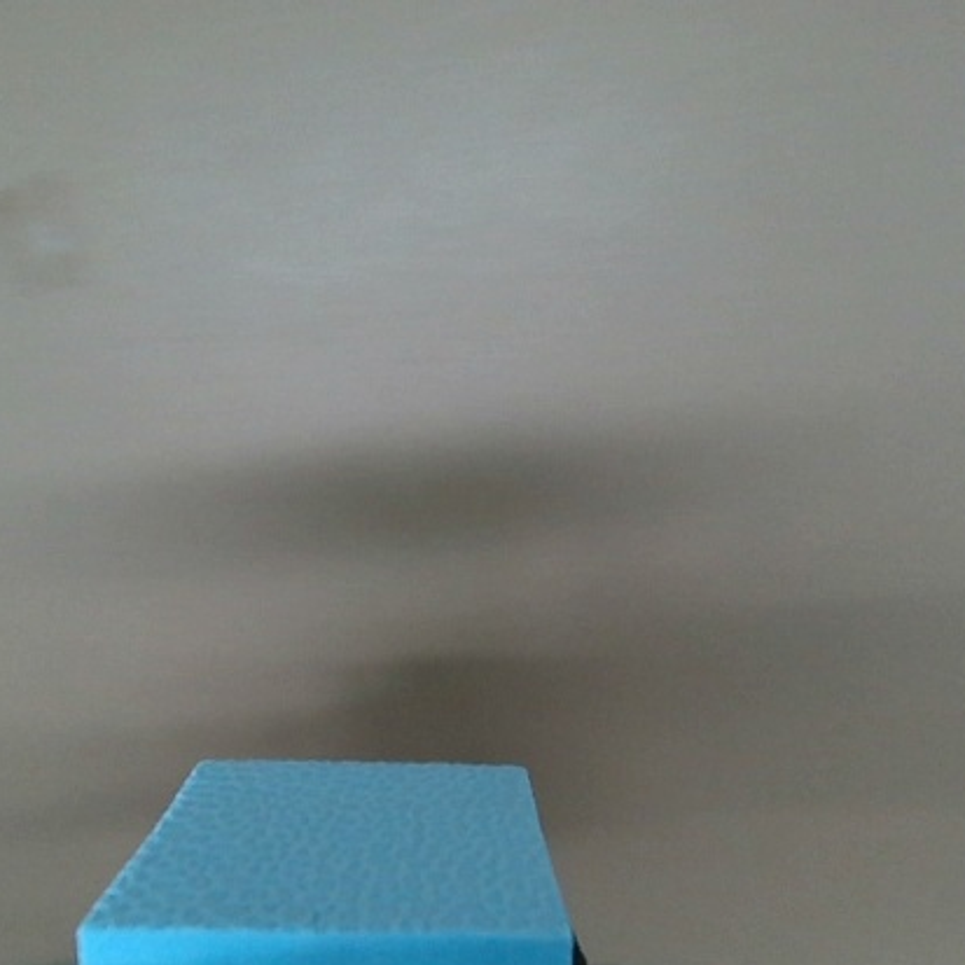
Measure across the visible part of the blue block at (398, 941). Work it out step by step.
Real size ~ 5.9 cm
Edge pixels: (80, 941), (571, 941)
Size in the image = 571 - 80 = 491 px
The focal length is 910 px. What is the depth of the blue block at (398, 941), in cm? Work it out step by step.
Depth = focal length * real size / size in the image = 910 * 5.9 / 491 = 10.9 cm
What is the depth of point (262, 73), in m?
0.223
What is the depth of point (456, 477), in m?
0.249
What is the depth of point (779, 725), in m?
0.266
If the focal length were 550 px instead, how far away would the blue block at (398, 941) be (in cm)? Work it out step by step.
Depth = focal length * real size / size in the image = 550 * 5.9 / 491 = 6.6 cm
